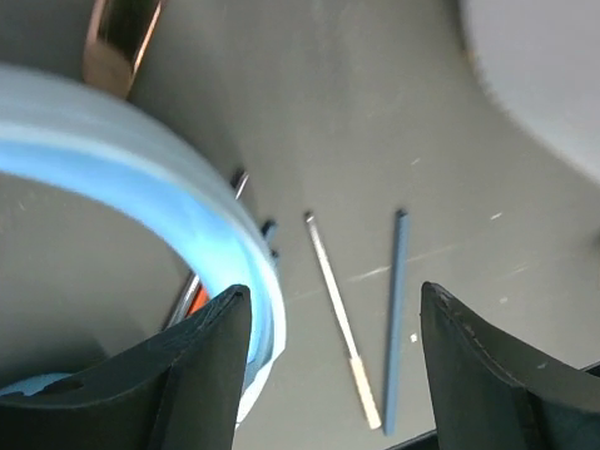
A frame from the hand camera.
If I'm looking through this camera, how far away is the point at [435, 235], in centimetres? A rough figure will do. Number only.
25

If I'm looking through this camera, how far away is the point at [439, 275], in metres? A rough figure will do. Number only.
0.27

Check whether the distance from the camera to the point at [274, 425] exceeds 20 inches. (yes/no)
No

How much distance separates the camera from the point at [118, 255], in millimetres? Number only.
203

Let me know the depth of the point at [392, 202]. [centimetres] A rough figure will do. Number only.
23

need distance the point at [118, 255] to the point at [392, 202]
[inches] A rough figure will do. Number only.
5

